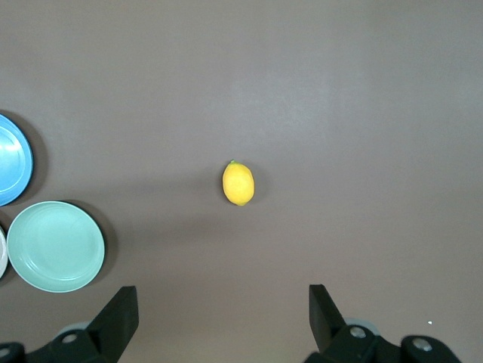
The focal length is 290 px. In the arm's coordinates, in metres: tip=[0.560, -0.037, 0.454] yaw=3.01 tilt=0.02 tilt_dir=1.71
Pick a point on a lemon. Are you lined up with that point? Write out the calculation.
Lemon: at (238, 183)
Going straight down, the gripper lands at: (234, 186)
Gap right in the picture ≈ 0.007 m
Gap up in the picture ≈ 0.006 m
Picture right, in the arm's axes = (cos(yaw), sin(yaw)) = (cos(3.01), sin(3.01)) = (-0.991, 0.131)
Picture up, in the arm's axes = (-sin(yaw), cos(yaw)) = (-0.131, -0.991)
Move = gap right · picture right + gap up · picture up = 0.007 · (-0.991, 0.131) + 0.006 · (-0.131, -0.991) = (-0.008, -0.005) m
Goal = tip + move = (0.560, -0.037) + (-0.008, -0.005) = (0.552, -0.042) m
Length of the move = √((-0.008)² + (-0.005)²) = 0.009 m
Lined up (within 0.02 m)? 0.009 < 0.02, so yes
